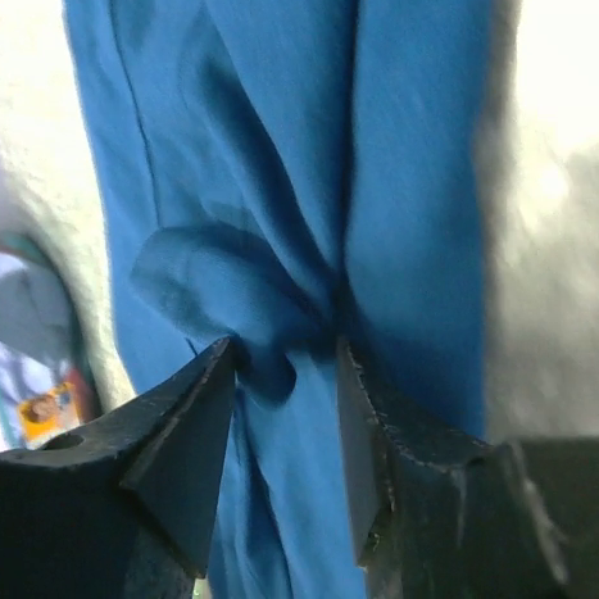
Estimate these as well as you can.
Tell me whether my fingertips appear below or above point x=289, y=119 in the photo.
below
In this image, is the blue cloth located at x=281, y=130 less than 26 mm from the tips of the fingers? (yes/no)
no
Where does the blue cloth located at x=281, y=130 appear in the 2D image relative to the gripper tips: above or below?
above
